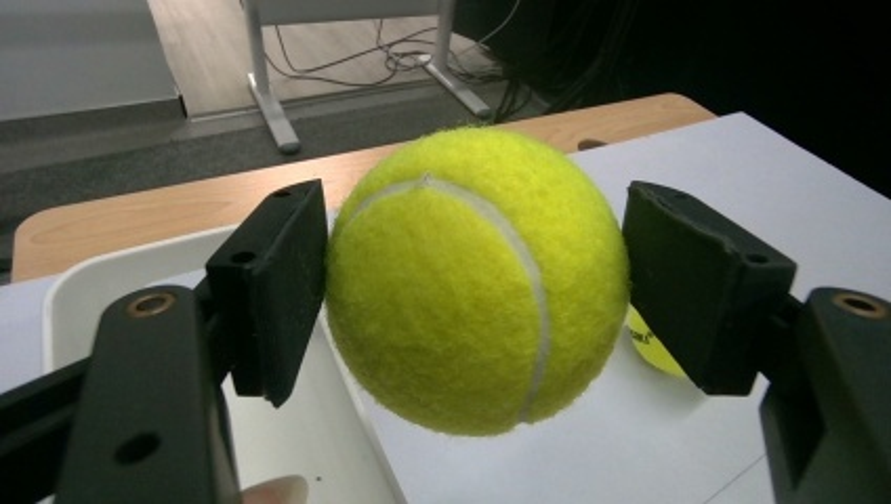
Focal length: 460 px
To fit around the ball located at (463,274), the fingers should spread 67 millimeters.
